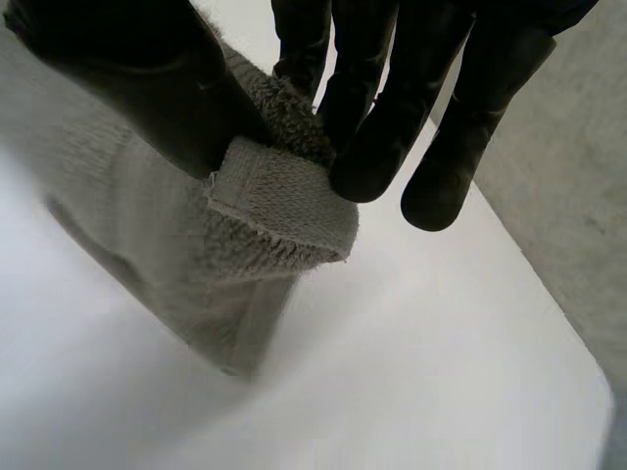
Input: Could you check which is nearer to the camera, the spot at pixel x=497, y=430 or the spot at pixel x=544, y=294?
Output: The spot at pixel x=497, y=430
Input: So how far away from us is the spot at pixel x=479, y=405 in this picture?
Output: 0.39 m
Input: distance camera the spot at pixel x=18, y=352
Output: 0.22 m
